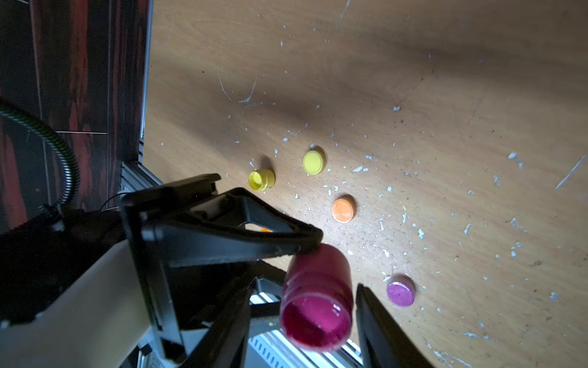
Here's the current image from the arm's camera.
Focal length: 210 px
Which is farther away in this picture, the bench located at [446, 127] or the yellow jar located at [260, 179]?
The yellow jar.

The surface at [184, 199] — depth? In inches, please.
About 5.0 in.

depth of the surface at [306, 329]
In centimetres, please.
About 8.8 cm.

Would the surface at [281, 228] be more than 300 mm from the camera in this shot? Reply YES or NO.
NO.

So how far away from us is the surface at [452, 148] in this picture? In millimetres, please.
About 221 mm.

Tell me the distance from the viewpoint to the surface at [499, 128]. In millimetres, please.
About 201 mm.

